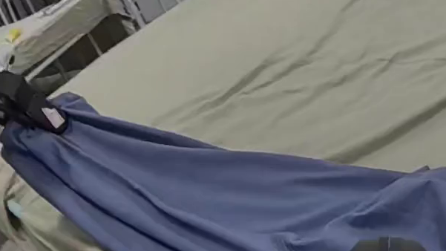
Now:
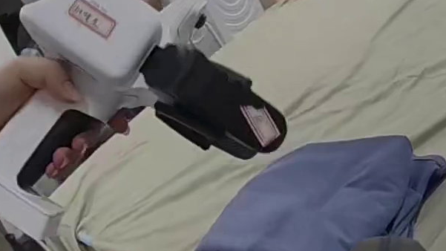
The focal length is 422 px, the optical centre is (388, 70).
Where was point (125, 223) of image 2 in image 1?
hidden
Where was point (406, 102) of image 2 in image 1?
[374, 89]
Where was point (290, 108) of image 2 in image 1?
[243, 81]
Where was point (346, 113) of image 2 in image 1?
[305, 93]
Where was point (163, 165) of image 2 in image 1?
hidden
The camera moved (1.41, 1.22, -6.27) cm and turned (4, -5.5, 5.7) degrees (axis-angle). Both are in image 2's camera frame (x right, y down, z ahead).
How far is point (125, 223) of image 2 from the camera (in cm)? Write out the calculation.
In image 1: hidden, so can't triangulate
Depth by eye ~ 55.1 cm
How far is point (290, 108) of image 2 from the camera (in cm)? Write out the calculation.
In image 1: (243, 81)
Lens distortion: too large to triangulate
Depth by eye ~ 68.4 cm
